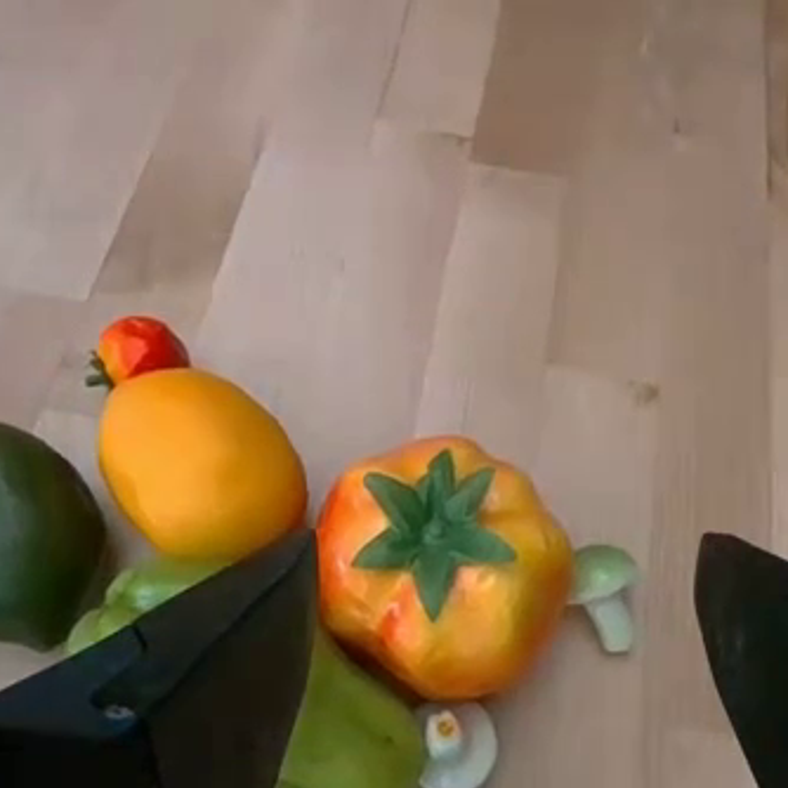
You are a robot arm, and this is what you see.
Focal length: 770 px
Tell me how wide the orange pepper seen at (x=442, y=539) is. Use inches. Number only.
3.1

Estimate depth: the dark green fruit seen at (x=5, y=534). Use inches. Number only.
8.9

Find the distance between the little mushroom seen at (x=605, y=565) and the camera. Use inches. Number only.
10.1

